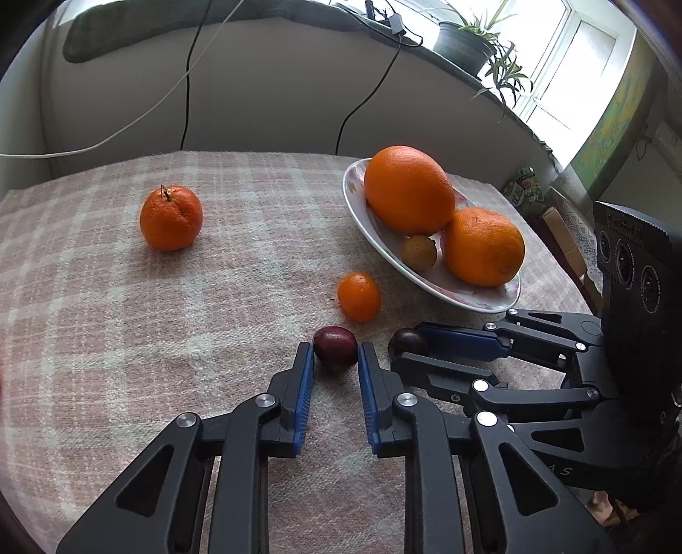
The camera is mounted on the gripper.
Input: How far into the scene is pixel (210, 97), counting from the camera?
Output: about 9.8 in
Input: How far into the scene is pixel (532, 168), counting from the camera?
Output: about 27.6 in
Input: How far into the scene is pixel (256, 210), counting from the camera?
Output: about 7.2 in
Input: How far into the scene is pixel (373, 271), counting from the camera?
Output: about 7.2 in
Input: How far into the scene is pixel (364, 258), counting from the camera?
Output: about 7.5 in
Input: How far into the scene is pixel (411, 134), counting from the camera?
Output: about 17.3 in
